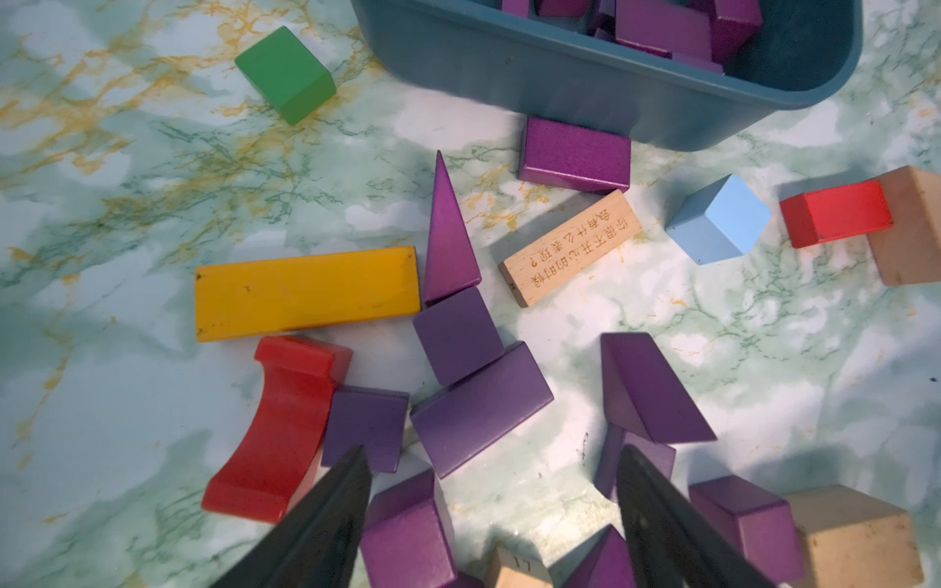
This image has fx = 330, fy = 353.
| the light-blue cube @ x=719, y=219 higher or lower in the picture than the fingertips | higher |
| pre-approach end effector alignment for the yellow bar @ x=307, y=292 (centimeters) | left by 7.8 / up by 1.7 |
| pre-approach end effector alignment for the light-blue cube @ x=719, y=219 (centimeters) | right by 11.7 / up by 3.6 |
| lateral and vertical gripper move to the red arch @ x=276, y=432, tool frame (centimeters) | left by 8.6 / down by 2.6 |
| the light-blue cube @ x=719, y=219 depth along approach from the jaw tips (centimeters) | 9.8 |
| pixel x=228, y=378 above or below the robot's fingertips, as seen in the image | above |
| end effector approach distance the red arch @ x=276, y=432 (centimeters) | 3.1 |
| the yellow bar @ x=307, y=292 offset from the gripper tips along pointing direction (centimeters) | 6.3 |
